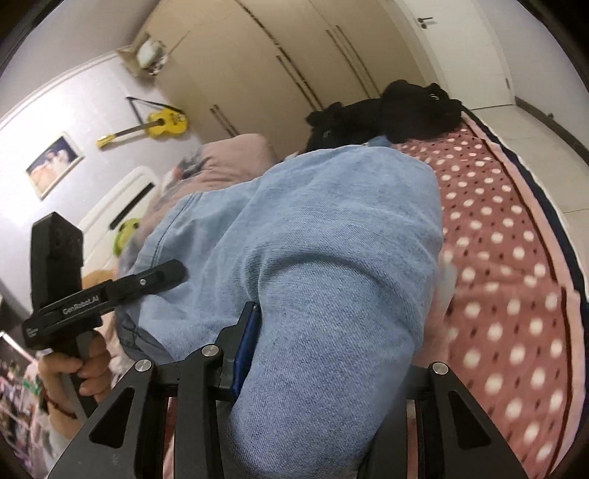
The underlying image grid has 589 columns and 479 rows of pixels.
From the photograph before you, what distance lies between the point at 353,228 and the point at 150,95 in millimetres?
2634

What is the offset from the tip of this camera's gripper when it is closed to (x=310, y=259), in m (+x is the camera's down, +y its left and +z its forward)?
(-0.033, -0.007, -0.042)

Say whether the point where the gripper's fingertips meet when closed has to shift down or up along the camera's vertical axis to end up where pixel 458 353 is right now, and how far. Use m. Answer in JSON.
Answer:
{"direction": "down", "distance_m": 0.076}

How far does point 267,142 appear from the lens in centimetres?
86.0

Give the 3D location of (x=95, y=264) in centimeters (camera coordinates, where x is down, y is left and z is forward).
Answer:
(9.7, 133.1, 112.9)

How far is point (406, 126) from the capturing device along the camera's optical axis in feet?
1.719

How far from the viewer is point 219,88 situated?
5.197ft

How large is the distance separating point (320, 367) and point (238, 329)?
1.66 inches

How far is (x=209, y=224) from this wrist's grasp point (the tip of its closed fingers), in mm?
133

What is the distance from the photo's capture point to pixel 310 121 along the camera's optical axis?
913 millimetres

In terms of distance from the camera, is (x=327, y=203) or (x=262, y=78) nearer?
(x=327, y=203)

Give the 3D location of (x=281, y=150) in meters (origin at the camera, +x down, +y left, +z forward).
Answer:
(-0.914, 0.076, 1.943)

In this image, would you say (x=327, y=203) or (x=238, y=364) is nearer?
(x=238, y=364)

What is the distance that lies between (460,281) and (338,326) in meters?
0.261

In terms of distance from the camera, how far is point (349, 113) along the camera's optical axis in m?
0.707

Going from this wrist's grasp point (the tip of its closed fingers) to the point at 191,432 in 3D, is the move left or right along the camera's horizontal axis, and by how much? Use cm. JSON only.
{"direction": "left", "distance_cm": 2.7}

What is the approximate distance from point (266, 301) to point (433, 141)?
61.8cm

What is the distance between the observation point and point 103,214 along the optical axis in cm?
122.4

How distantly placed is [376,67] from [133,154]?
206.8cm

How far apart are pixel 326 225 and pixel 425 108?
637 mm

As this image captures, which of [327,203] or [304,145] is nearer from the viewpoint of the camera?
[327,203]

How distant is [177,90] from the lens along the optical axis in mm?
1654

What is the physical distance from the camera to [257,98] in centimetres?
158.3

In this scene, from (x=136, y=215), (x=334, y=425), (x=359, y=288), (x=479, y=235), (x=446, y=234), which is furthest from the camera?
(x=136, y=215)

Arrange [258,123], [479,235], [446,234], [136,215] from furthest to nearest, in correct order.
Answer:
1. [258,123]
2. [136,215]
3. [446,234]
4. [479,235]

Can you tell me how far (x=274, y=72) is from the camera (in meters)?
1.363

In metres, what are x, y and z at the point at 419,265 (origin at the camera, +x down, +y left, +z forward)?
(0.006, -0.054, 0.084)
